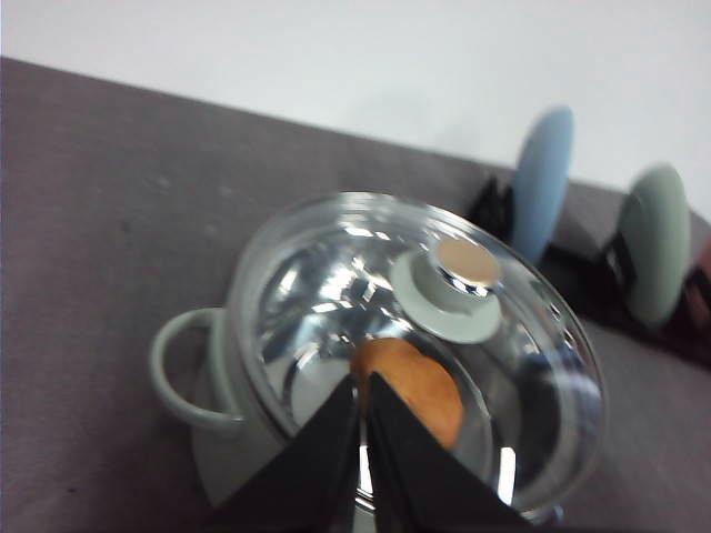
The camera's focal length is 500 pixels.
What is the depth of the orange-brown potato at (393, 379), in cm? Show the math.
Physical size ~ 8.4 cm
Endpoints: (351, 360), (462, 411)
Size in pixels = sqrt((462 - 351)**2 + (411 - 360)**2) = 122 px
Distance from the camera = focal length * physical size / size in pixels = 500 * 8.4 / 122 = 34.4 cm
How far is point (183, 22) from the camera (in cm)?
64.3
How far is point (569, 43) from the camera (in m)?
0.794
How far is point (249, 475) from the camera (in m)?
0.261
